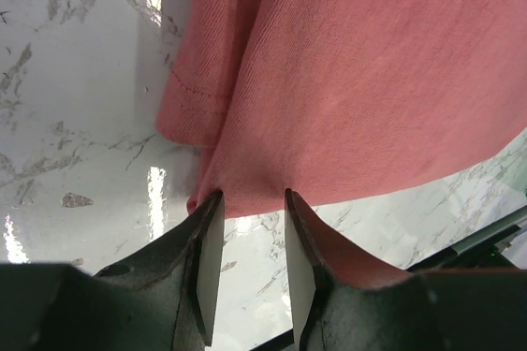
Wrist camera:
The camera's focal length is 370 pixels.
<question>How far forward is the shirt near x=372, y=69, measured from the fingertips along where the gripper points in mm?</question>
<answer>32 mm.</answer>
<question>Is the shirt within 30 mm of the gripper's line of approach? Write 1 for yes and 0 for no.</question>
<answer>0</answer>
